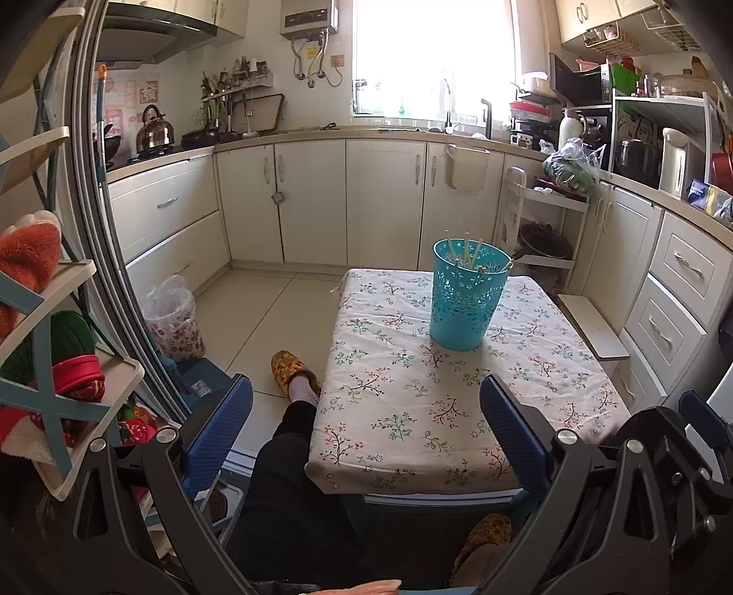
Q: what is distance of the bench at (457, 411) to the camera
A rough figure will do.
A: Approx. 14 in.
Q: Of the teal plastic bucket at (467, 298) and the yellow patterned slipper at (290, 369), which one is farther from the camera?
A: The yellow patterned slipper.
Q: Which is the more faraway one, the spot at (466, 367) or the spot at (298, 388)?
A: The spot at (298, 388).
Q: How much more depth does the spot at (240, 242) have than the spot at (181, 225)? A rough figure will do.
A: Approx. 15 in.
